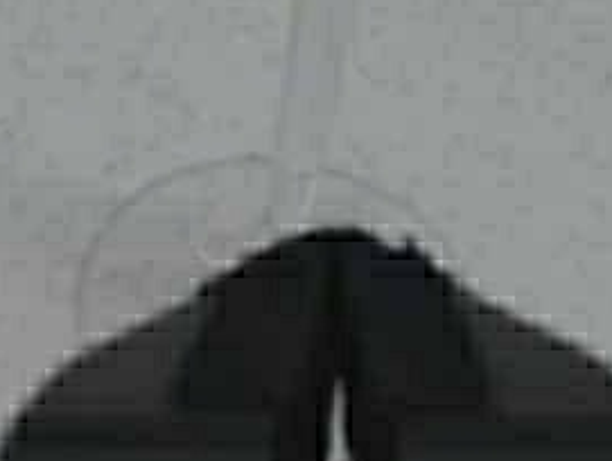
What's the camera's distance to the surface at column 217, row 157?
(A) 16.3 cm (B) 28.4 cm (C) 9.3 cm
(B)
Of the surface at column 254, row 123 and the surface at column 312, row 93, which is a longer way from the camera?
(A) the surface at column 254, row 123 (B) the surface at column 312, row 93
(A)
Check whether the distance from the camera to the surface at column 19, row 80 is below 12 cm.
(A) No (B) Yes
(A)
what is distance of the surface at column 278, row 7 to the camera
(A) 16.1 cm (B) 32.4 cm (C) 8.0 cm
(B)
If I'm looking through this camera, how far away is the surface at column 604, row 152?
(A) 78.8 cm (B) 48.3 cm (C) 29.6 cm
(C)
